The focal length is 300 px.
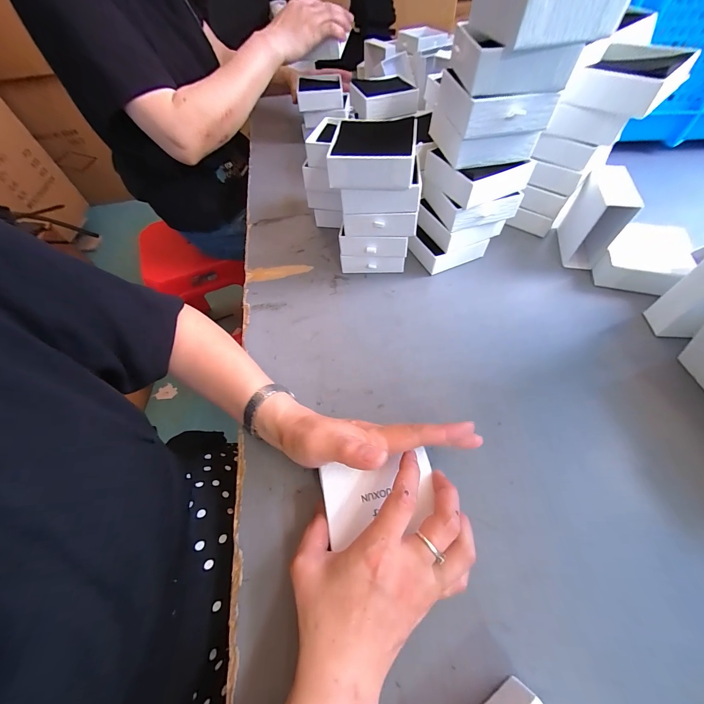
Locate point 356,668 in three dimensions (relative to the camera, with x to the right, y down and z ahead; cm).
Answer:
(0.3, 18.7, 17.5)

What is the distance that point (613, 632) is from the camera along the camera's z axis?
215 millimetres

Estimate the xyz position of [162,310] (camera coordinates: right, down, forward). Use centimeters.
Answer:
(-18.1, -4.0, 28.4)

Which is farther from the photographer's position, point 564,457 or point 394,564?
point 564,457

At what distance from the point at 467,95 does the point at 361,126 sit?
0.397 ft

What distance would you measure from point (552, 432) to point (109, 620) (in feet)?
1.234

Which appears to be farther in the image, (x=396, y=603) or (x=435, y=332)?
(x=435, y=332)

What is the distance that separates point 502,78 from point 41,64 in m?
2.235

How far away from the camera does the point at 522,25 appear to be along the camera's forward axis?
228mm

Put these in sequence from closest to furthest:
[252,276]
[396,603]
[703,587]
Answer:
[396,603]
[703,587]
[252,276]

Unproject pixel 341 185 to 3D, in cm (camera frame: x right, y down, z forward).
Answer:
(-1.1, -17.9, 31.9)

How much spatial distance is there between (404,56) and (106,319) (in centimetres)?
93.4

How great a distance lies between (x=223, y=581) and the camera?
27.9 centimetres

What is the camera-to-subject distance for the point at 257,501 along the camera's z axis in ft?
0.913

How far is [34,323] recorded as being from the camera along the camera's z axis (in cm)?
16.0

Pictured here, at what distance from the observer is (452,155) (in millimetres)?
326

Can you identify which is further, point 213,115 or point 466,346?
point 213,115

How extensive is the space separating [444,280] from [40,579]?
1.470 feet

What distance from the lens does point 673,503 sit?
0.264 meters

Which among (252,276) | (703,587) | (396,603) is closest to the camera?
(396,603)

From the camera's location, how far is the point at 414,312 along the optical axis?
1.288 feet

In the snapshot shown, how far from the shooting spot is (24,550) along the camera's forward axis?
0.456 feet

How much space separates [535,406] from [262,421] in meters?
0.275
